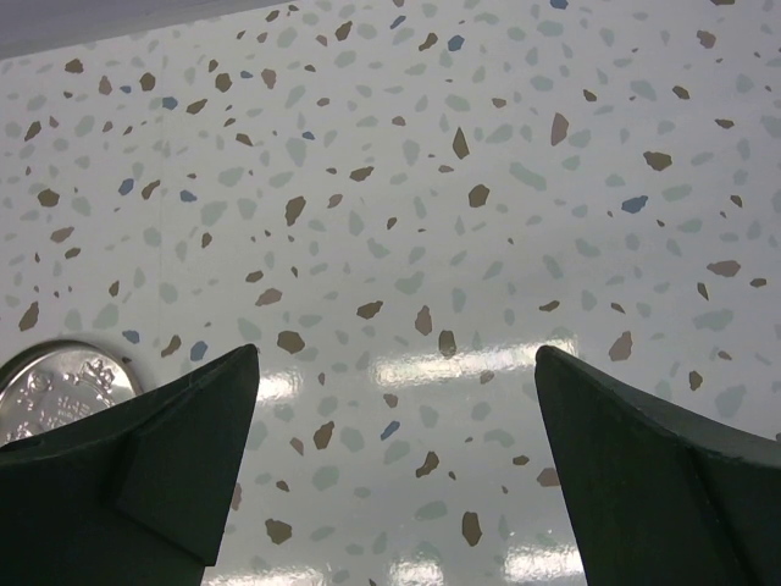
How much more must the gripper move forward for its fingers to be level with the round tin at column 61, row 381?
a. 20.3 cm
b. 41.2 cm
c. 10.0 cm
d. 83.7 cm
c
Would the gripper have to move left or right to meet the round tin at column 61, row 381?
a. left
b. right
a
